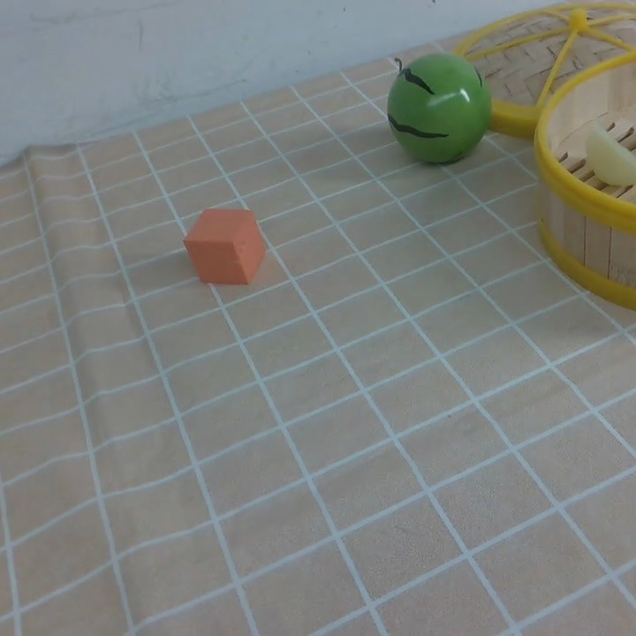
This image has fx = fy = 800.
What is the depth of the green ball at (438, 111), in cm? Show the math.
Actual size ≈ 7.6 cm
Opposite edges: (434, 163), (444, 54)
Apparent size = √((444 - 434)² + (163 - 54)²) = 109 px
Distance from the camera = focal length × actual size / apparent size = 800 × 7.6 / 109 = 55.8 cm
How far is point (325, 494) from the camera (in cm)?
39.2
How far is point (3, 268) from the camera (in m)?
0.58
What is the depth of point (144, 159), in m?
0.68
